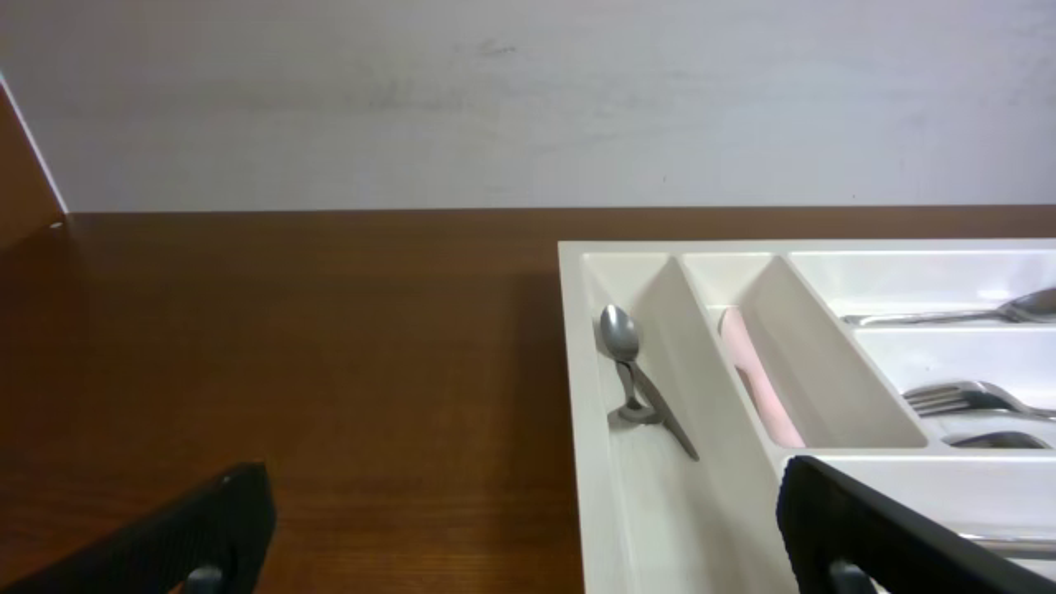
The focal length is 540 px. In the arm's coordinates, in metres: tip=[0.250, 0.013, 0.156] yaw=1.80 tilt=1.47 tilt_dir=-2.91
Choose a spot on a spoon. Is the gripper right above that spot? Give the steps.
Spoon: pixel (617, 324)
Going straight down, the gripper lands: below the picture
Gap right in the picture ≈ 0.061 m
Gap up in the picture ≈ 0.257 m
Picture right, in the arm's axes = (cos(yaw), sin(yaw)) = (cos(1.80), sin(1.80)) = (-0.227, 0.974)
Picture up, in the arm's axes = (-sin(yaw), cos(yaw)) = (-0.974, -0.227)
Move = gap right * picture right + gap up * picture up = 0.061 * (-0.227, 0.974) + 0.257 * (-0.974, -0.227) = (-0.264, 0.001) m
Target = tip + move = (0.250, 0.013) + (-0.264, 0.001) = (-0.014, 0.014) m
Length of the move = sqrt((-0.264)^2 + 0.001^2) = 0.264 m
Lined up (within 0.02 m)? 0.264 >= 0.02, so no
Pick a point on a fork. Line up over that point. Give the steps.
Fork: pixel (954, 396)
Going straight down, the gripper lands: below the picture
Gap right in the picture ≈ 0.261 m
Gap up in the picture ≈ 0.186 m
Picture right, in the arm's axes = (cos(yaw), sin(yaw)) = (cos(1.80), sin(1.80)) = (-0.227, 0.974)
Picture up, in the arm's axes = (-sin(yaw), cos(yaw)) = (-0.974, -0.227)
Move = gap right * picture right + gap up * picture up = 0.261 * (-0.227, 0.974) + 0.186 * (-0.974, -0.227) = (-0.240, 0.212) m
Target = tip + move = (0.250, 0.013) + (-0.240, 0.212) = (0.010, 0.225) m
Length of the move = sqrt((-0.240)^2 + 0.212^2) = 0.320 m
Lined up before the move (within 0.02 m)? 0.320 >= 0.02, so no
